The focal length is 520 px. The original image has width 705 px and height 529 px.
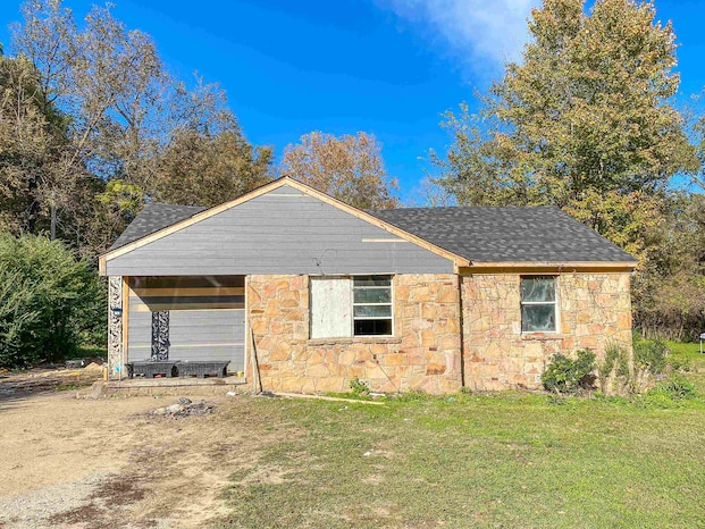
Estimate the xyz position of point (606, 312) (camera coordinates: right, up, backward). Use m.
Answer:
(5.96, -1.13, -12.15)

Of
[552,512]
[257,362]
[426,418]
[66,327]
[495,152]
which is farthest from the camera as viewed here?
[495,152]

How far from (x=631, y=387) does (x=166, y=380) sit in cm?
998

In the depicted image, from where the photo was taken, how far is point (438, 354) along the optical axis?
1146 centimetres

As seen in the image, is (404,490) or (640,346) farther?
(640,346)

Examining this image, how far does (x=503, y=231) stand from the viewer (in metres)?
13.9

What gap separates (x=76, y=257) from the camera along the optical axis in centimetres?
2635

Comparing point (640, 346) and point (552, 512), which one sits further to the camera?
point (640, 346)

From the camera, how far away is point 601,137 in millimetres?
22418

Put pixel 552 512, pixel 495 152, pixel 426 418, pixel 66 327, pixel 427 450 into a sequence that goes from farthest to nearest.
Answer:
pixel 495 152, pixel 66 327, pixel 426 418, pixel 427 450, pixel 552 512

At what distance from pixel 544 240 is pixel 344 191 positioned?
82.5 feet

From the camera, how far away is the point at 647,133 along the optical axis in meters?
22.5

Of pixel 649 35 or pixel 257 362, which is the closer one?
pixel 257 362

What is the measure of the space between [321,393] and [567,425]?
495 centimetres

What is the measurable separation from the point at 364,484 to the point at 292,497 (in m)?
0.84

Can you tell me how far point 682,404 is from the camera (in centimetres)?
993

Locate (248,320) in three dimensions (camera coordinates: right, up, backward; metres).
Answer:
(-2.27, -1.22, -11.29)

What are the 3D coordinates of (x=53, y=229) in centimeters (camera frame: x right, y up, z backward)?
(-1428, 166, -2484)

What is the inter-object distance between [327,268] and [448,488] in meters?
6.73

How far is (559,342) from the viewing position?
39.2ft

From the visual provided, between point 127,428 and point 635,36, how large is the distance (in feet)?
84.2

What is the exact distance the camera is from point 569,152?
23.4m

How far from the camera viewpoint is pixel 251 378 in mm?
10992
